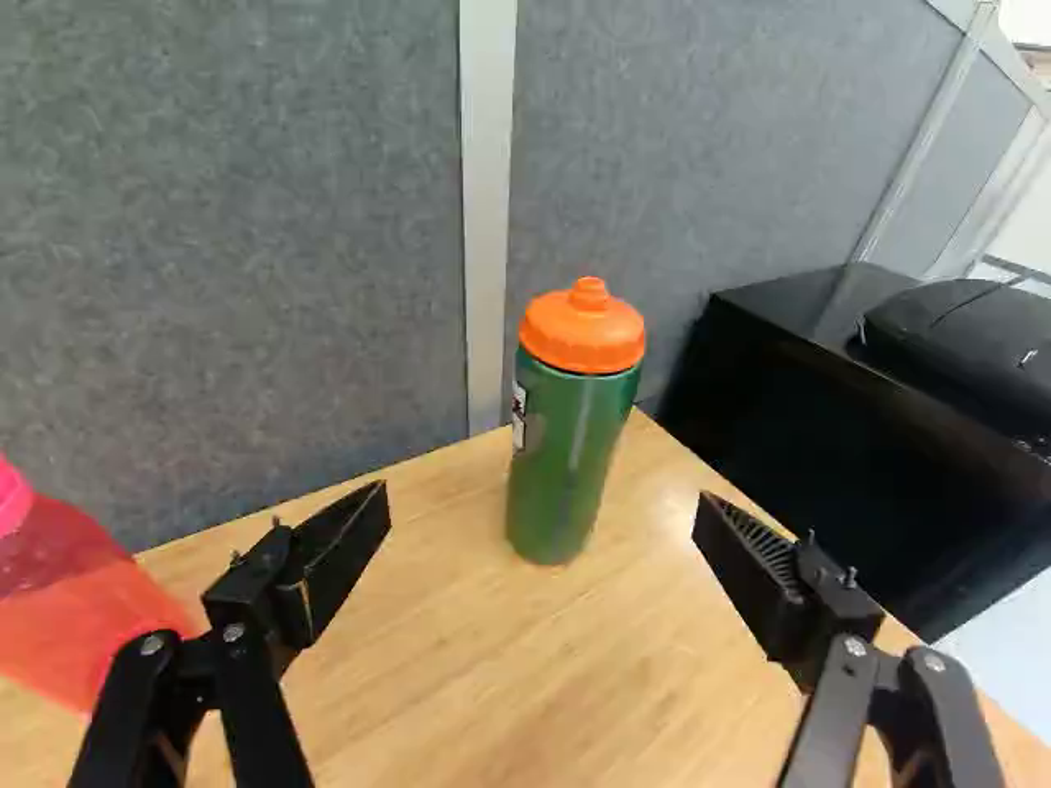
Work out how far the green bottle is from the camera's viewpoint. [mm]
234
How wide does the green bottle measure? [mm]
64
Find the depth of the wooden table. [mm]
253
